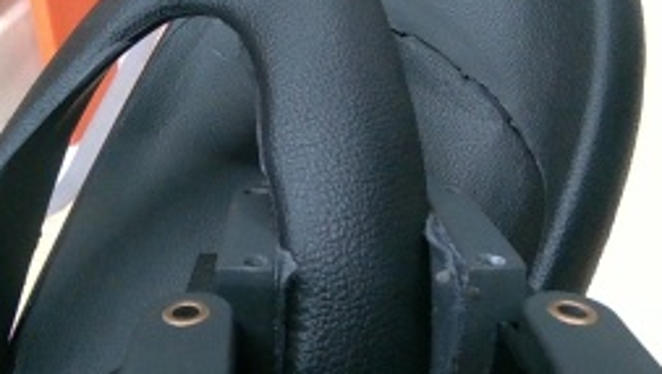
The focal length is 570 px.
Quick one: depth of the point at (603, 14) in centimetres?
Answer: 11
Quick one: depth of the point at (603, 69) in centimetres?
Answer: 10
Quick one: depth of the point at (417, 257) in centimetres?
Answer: 8
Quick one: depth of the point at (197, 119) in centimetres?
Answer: 13
